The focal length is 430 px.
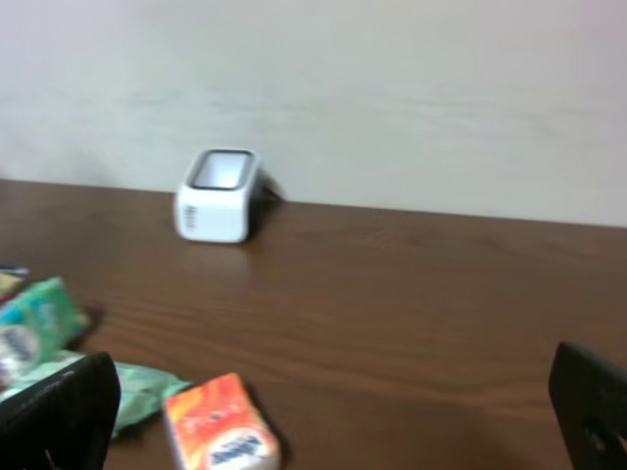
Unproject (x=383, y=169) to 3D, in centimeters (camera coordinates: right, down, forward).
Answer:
(9.9, -9.3, 59.5)

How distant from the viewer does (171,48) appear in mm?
588

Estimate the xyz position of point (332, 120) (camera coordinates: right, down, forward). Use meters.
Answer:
(0.027, -0.157, 0.581)

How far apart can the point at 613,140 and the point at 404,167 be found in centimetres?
26.0

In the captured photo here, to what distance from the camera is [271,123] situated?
0.602 m

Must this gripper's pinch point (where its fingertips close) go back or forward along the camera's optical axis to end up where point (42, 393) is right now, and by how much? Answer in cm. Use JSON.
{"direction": "back", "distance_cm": 2.0}

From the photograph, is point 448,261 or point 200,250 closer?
point 448,261

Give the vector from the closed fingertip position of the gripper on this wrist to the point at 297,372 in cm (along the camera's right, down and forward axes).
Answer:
(-1.5, 7.5, 24.2)

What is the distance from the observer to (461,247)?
0.509 meters

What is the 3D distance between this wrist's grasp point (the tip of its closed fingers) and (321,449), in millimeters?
211

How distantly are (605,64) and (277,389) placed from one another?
512 millimetres

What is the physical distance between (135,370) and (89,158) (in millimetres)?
503

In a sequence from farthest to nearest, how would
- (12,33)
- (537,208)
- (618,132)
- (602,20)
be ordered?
1. (12,33)
2. (537,208)
3. (618,132)
4. (602,20)

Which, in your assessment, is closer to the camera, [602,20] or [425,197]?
[602,20]

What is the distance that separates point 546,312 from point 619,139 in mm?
275

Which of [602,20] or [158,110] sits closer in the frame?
[602,20]

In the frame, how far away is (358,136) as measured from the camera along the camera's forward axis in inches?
22.93

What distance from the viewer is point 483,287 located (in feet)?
1.422

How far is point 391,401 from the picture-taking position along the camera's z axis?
0.310 m

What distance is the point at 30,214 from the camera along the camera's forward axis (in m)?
0.622

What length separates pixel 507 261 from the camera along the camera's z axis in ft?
1.572

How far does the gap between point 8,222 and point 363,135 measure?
1.673ft

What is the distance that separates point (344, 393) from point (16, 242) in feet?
1.558

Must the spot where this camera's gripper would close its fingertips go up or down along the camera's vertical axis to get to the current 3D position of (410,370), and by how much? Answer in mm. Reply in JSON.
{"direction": "down", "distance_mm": 74}

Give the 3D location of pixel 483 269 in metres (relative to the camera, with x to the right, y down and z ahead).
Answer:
(0.189, 0.038, 0.464)

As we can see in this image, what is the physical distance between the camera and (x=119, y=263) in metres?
0.495

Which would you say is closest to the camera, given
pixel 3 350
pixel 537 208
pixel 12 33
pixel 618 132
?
pixel 3 350
